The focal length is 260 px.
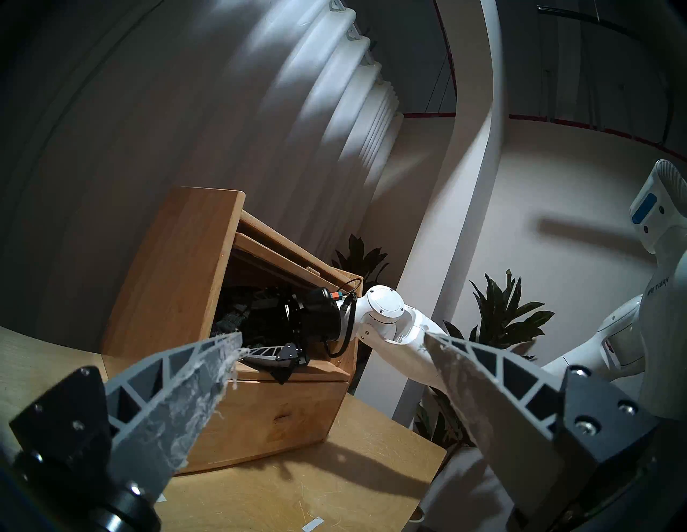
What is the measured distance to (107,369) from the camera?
420mm

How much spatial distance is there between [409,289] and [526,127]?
178.0 cm

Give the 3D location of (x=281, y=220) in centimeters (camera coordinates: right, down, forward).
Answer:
(-31.8, -24.8, 145.3)

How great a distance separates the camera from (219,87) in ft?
3.331

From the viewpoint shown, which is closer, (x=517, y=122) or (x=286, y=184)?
(x=286, y=184)

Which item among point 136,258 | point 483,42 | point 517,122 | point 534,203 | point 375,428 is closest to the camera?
point 136,258

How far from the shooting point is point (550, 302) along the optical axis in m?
1.465

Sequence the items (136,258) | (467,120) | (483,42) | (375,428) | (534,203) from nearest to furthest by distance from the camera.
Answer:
(136,258)
(375,428)
(483,42)
(467,120)
(534,203)

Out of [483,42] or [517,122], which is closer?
[483,42]

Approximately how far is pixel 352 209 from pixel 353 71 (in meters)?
0.944

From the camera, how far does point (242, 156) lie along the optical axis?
4.009 feet

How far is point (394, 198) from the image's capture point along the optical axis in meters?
2.229

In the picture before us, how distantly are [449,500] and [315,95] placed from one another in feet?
8.334

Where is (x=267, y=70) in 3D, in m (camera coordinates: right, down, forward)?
(-0.351, -0.951, 1.171)

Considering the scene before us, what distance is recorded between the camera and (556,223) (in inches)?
62.01

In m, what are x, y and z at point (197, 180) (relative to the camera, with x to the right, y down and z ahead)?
(-0.596, -0.356, 1.049)

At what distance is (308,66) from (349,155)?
641 mm

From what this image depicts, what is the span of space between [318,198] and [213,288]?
143.7 cm

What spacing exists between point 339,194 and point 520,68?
2.134 metres

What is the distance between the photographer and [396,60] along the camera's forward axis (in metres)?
3.086

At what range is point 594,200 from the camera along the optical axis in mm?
1497

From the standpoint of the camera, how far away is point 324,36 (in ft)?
4.591

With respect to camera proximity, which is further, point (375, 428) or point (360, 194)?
point (360, 194)
